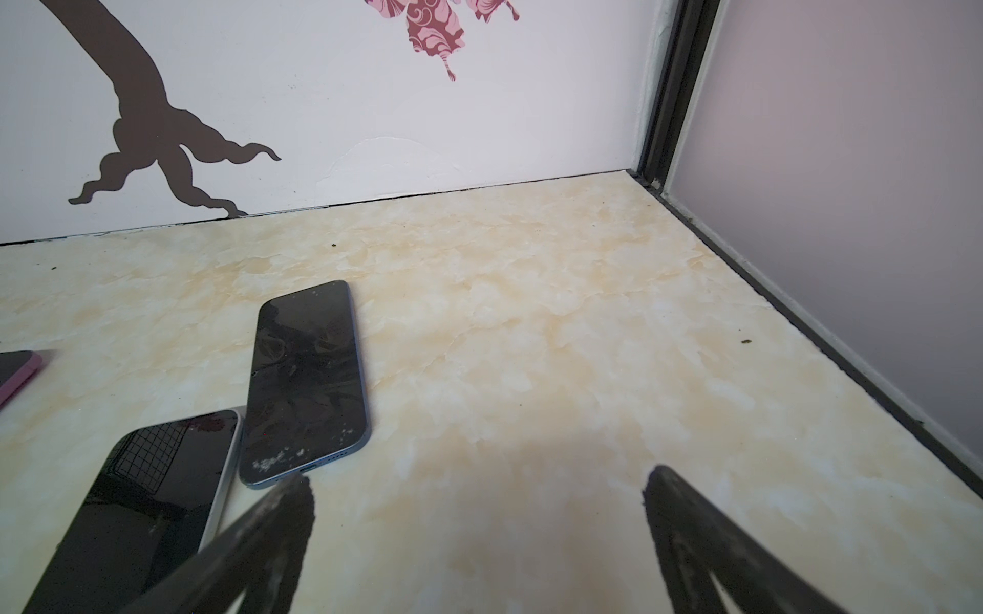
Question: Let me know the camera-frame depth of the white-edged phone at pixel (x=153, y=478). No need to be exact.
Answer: Somewhere near 19 centimeters.

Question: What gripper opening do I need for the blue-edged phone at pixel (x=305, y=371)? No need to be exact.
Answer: Something like 8 centimeters.

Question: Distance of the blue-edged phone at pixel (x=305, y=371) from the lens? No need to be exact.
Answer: Around 23 centimeters.

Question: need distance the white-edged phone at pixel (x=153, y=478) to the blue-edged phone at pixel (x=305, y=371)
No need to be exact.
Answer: The distance is about 9 centimeters.

